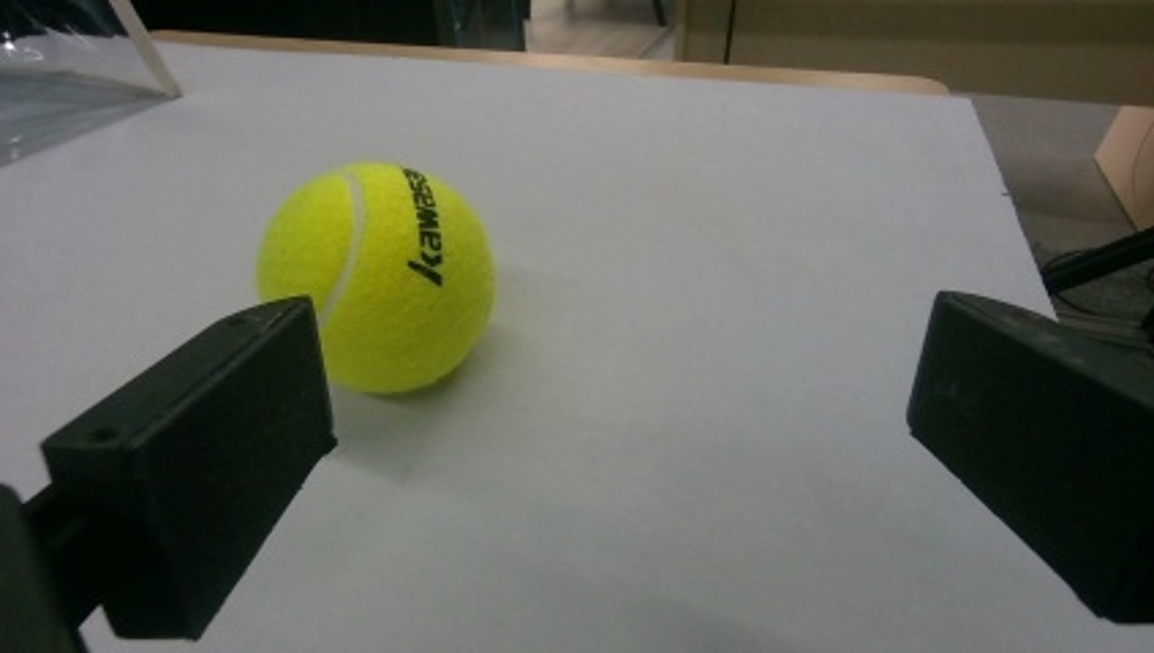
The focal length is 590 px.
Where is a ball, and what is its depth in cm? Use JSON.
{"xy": [376, 278], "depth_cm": 14.6}
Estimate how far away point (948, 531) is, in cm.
14.4
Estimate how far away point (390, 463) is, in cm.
16.6
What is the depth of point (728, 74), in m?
0.464
